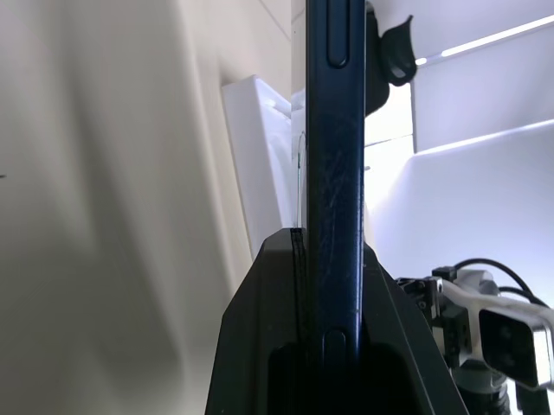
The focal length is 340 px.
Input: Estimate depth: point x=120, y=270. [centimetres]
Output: 10.6 cm.
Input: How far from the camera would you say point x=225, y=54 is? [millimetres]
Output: 217 mm.
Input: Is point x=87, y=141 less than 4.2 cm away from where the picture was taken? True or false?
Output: False.
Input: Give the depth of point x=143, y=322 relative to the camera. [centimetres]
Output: 10.9 cm.
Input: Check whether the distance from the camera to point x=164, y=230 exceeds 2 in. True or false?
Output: True.
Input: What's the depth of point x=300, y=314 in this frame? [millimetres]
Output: 63 mm.
